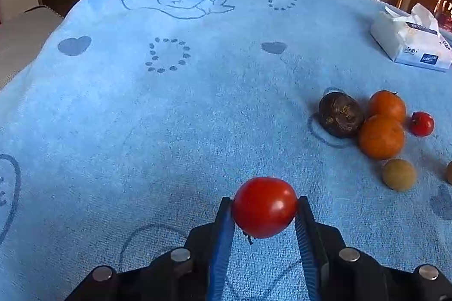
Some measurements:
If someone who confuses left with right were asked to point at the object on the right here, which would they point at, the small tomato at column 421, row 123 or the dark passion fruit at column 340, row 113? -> The dark passion fruit
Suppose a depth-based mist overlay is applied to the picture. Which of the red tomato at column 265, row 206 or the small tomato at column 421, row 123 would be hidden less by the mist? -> The red tomato
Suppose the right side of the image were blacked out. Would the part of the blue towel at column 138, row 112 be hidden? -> No
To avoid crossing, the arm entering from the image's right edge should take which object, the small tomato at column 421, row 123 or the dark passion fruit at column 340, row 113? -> The small tomato
